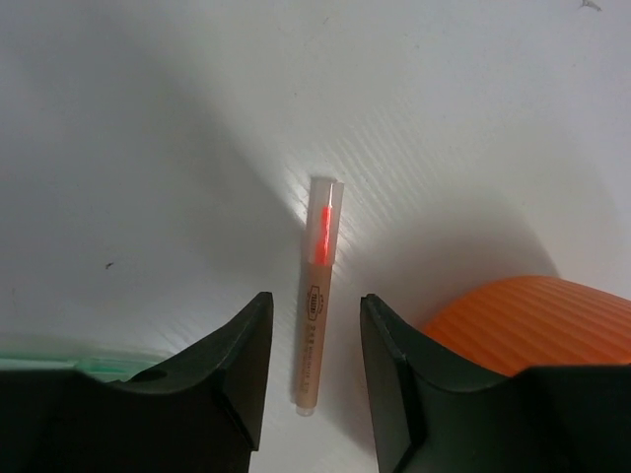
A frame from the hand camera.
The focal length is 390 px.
**What distance is the tub wall located at (532,326) from the camera at in inches? Answer in a sentence.**
The camera is separated from the tub wall located at (532,326) by 6.0 inches.

**Length of the straight line joining the tan stick located at (317,297) and the tub wall located at (532,326) in inches? Reply in plain English.**
Straight-line distance, the tan stick located at (317,297) to the tub wall located at (532,326): 3.7 inches.

**Distance of pixel (307,277) from the lens in inches? Answer in a sentence.**
Judging by eye, pixel (307,277) is 7.4 inches from the camera.

**How distant is pixel (268,344) from pixel (307,277) in inches? Answer in a sentence.**
The Euclidean distance from pixel (307,277) to pixel (268,344) measures 2.6 inches.

**Estimate the distance between the camera and the tan stick located at (317,297). Use inches. Answer in a sentence.**
The camera sees the tan stick located at (317,297) at a depth of 7.4 inches.

**Can you measure pixel (61,246) to pixel (429,118) in inches? Answer in a sentence.**
In the real scene, pixel (61,246) and pixel (429,118) are separated by 6.8 inches, point to point.

**Distance between pixel (117,274) and pixel (600,303) please
Use inches. Answer in a sentence.**
The direct distance between pixel (117,274) and pixel (600,303) works out to 8.0 inches.

**Range to pixel (268,344) in inches? Answer in a sentence.**
Pixel (268,344) appears at a camera distance of 5.0 inches.

